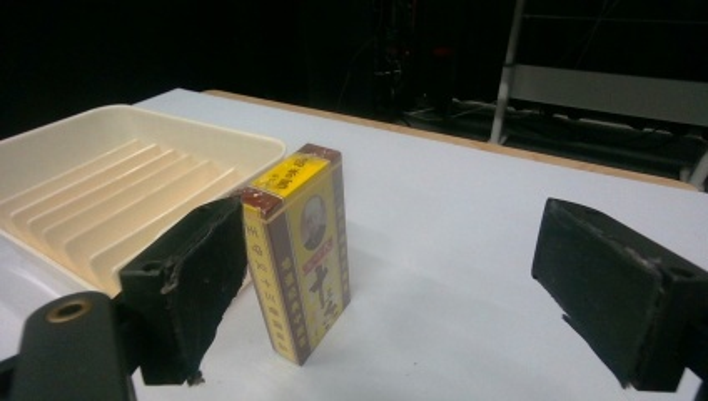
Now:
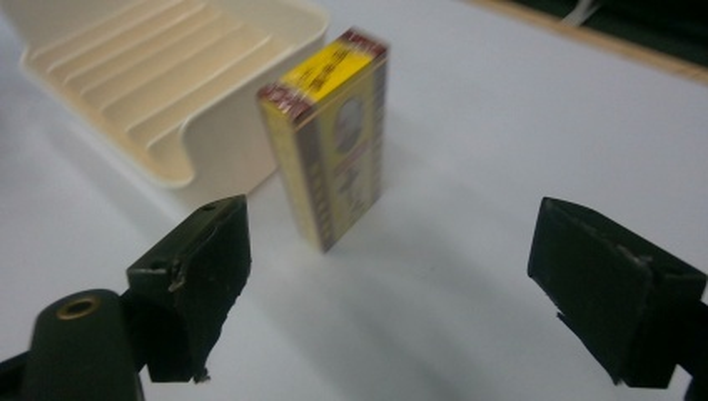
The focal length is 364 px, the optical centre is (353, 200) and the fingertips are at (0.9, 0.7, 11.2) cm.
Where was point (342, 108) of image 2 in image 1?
[307, 204]
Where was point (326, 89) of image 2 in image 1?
[292, 186]
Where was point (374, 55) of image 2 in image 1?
[331, 158]
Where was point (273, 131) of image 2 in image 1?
[247, 228]
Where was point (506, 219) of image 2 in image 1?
[476, 302]
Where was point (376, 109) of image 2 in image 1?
[337, 207]
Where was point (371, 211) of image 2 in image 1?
[343, 315]
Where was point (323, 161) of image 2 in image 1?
[293, 256]
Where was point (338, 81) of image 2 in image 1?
[301, 179]
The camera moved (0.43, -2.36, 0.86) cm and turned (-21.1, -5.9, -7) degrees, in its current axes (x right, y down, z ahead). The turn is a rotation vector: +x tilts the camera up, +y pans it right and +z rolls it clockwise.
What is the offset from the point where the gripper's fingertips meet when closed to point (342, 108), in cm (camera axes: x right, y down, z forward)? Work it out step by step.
Same point in image 1: (307, 204)
Lens distortion: small
With the camera's turn undone = (307, 204) rotated by (21.1, 5.9, 7) degrees = (352, 61)
Parallax in y = 61 - 108 = -47 px
Pixels from centre = 61 - 200 = -139 px
Depth = (focal length * move down - pixels from centre * move ahead) / parallax = (364 * (-2.36) - (-139) * 0.86) / (-47) = (-859.04 - (-119.54)) / (-47) = -739.5 / (-47) = 15.7 cm
Right of the camera = (x - centre x) * depth / focal length = (342 - 353) * 15.7 / 364 = -0.5 cm
Down from the camera = (y - centre y) * depth / focal length = (108 - 200) * 15.7 / 364 = -4.0 cm
Offset = (right, down, depth) - fingertips = (-0.5, -4.0, 15.7) - (0.9, 0.7, 11.2) = (-1.4, -4.7, 4.5) cm
Between the fingers? no
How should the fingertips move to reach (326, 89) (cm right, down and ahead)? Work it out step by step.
Same point in image 1: (292, 186)
Lens distortion: small
With the camera's turn undone = (292, 186) rotated by (21.1, 5.9, 7) degrees = (338, 39)
Parallax in y = 39 - 89 = -50 px
Pixels from centre = 39 - 200 = -161 px
Depth = (focal length * move down - pixels from centre * move ahead) / parallax = (364 * (-2.36) - (-161) * 0.86) / (-50) = (-859.04 - (-138.46)) / (-50) = -720.58 / (-50) = 14.4 cm
Right of the camera = (x - centre x) * depth / focal length = (326 - 353) * 14.4 / 364 = -1.1 cm
Down from the camera = (y - centre y) * depth / focal length = (89 - 200) * 14.4 / 364 = -4.4 cm
Offset = (right, down, depth) - fingertips = (-1.1, -4.4, 14.4) - (0.9, 0.7, 11.2) = (-2.0, -5.1, 3.2) cm
Between the fingers? no
